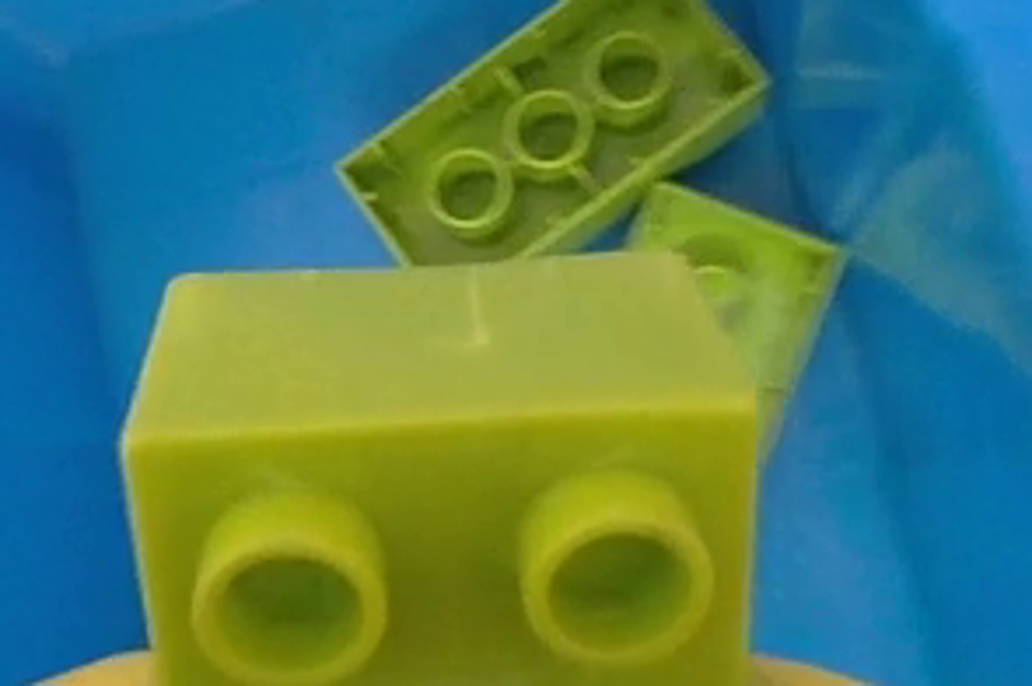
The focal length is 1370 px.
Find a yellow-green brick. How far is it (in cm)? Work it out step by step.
Pixel: (442, 498)
Opposite edges: (155, 654), (746, 654)
Apparent span = 746 - 155 = 591 px
Real span ≈ 3.2 cm
Distance from the camera = focal length · real span / apparent span = 1370 · 3.2 / 591 = 7.4 cm
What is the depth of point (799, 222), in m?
0.23
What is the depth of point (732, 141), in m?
0.23
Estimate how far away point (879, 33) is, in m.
0.15
